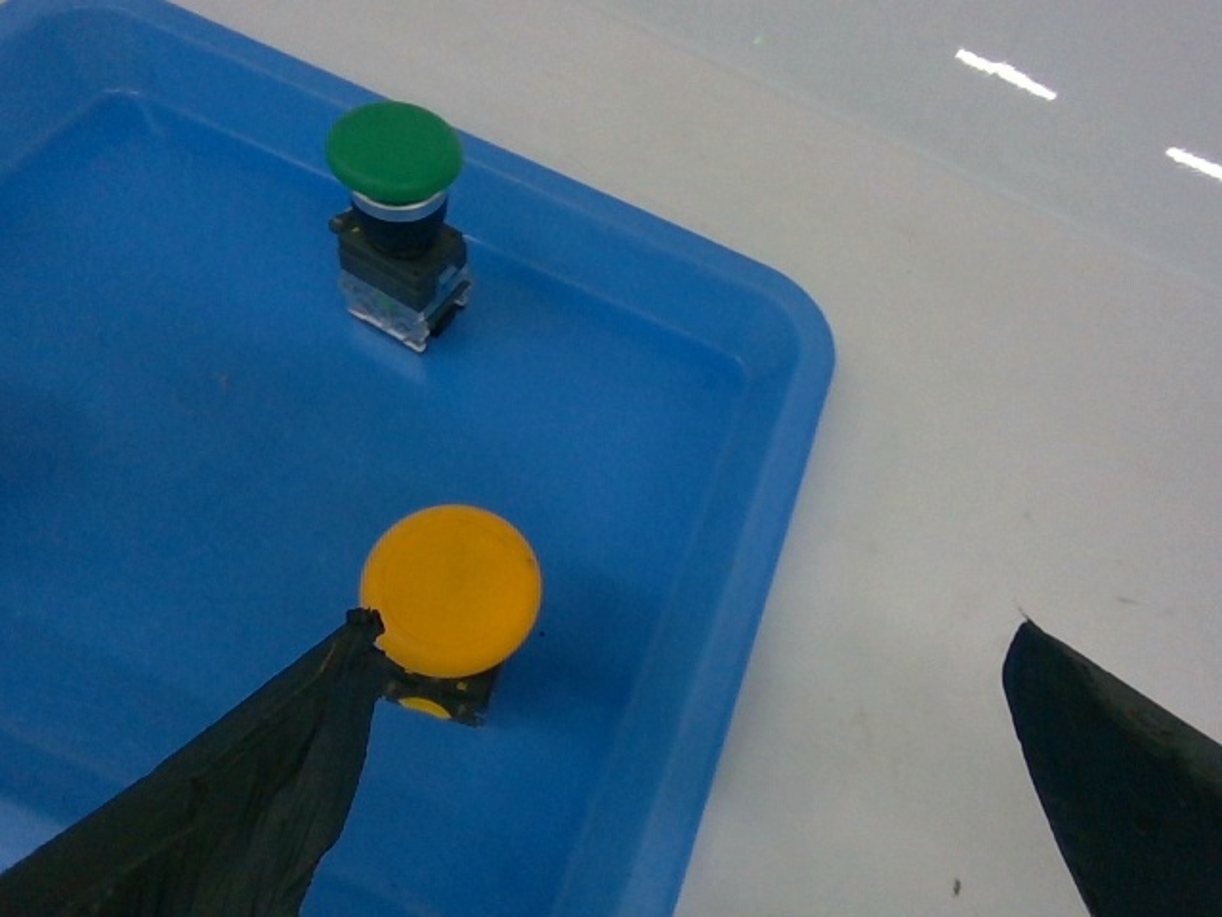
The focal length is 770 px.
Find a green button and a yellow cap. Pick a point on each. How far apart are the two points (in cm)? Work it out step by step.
Green button: pixel (392, 151), depth ≈ 21.2 cm
Yellow cap: pixel (451, 581), depth ≈ 16.1 cm
Offset across the image ≈ 11.7 cm
Depth offset = 21.2 - 16.1 = 5.1 cm
Total distance = √(offset across the image² + depth offset²) = √(11.7² + 5.1²) = 12.8 cm
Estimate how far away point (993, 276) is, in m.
0.358
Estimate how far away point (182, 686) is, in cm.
20.8
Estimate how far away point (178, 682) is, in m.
0.209
